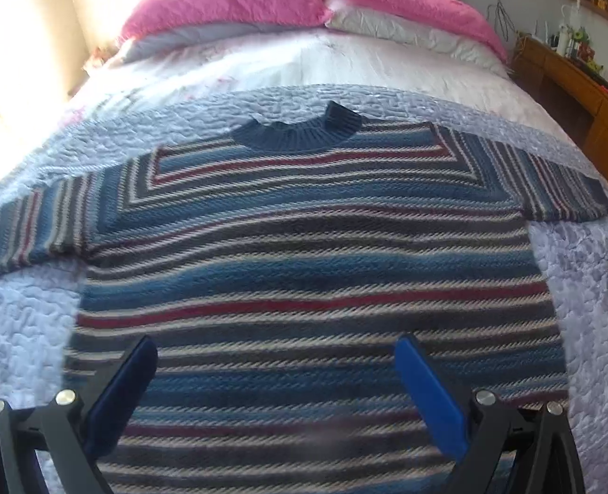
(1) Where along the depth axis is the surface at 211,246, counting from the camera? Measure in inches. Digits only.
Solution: 10.7
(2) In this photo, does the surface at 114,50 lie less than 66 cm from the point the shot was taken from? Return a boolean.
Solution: False
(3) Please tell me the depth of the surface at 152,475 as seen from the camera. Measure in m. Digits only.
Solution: 0.144
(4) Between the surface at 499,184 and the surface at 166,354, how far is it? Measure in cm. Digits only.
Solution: 45.1
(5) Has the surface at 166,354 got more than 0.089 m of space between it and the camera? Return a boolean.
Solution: True
